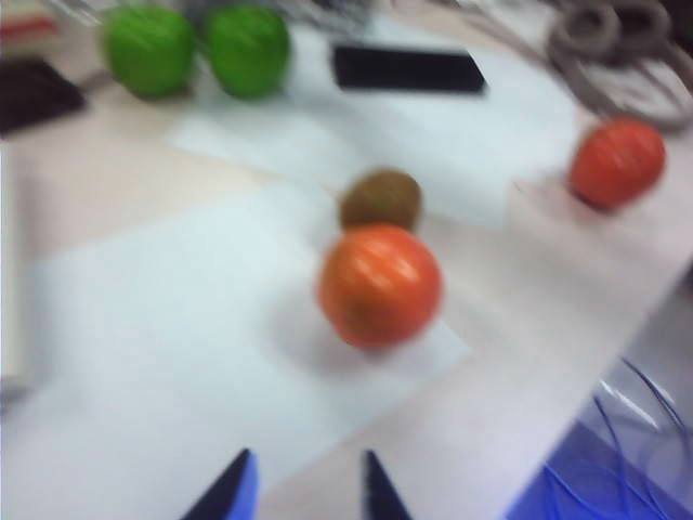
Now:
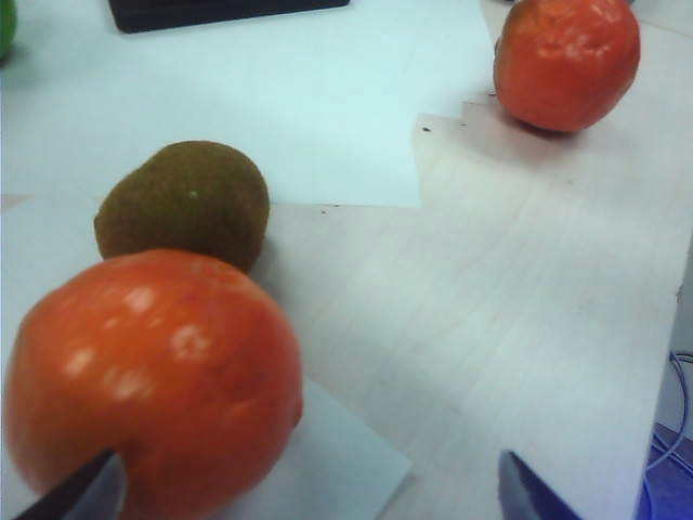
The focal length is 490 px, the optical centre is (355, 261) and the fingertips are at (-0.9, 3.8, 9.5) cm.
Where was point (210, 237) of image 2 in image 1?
[398, 221]
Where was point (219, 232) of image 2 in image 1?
[402, 219]
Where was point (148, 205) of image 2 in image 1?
[373, 199]
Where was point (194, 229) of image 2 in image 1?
[392, 215]
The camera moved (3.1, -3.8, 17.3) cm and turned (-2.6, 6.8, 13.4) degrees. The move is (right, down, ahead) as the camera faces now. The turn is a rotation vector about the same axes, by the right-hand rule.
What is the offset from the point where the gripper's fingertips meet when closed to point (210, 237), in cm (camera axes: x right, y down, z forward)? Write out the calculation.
Same point in image 1: (398, 221)
Lens distortion: small
Corrected for the turn = (398, 221) rotated by (2.6, -6.8, -13.4) degrees = (327, 197)
Shift in x = 327 - 210 = 117 px
Pixels from centre = 327 - 355 = -28 px
Depth = (focal length × move right - pixels from centre × move ahead) / shift = (490 × 3.1 - (-28) × 17.3) / 117 = (1519 - (-484.4)) / 117 = 2003.4 / 117 = 17.1 cm
Right of the camera = (x - centre x) × depth / focal length = (210 - 355) × 17.1 / 490 = -5.1 cm
Down from the camera = (y - centre y) × depth / focal length = (237 - 261) × 17.1 / 490 = -0.8 cm
From the fingertips = (right, down, depth) - fingertips = (-5.1, -0.8, 17.1) - (-0.9, 3.8, 9.5) = (-4.2, -4.6, 7.6) cm
Between the fingers? no
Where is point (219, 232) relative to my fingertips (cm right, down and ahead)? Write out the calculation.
Same point in image 1: (402, 219)
Lens distortion: small
Corrected for the turn = (402, 219) rotated by (2.6, -6.8, -13.4) degrees = (331, 194)
Shift in x = 331 - 219 = 112 px
Pixels from centre = 331 - 355 = -24 px
Depth = (focal length × move right - pixels from centre × move ahead) / shift = (490 × 3.1 - (-24) × 17.3) / 112 = (1519 - (-415.2)) / 112 = 1934.2 / 112 = 17.3 cm
Right of the camera = (x - centre x) × depth / focal length = (219 - 355) × 17.3 / 490 = -4.8 cm
Down from the camera = (y - centre y) × depth / focal length = (232 - 261) × 17.3 / 490 = -1.0 cm
From the fingertips = (right, down, depth) - fingertips = (-4.8, -1.0, 17.3) - (-0.9, 3.8, 9.5) = (-3.9, -4.8, 7.8) cm
Between the fingers? no
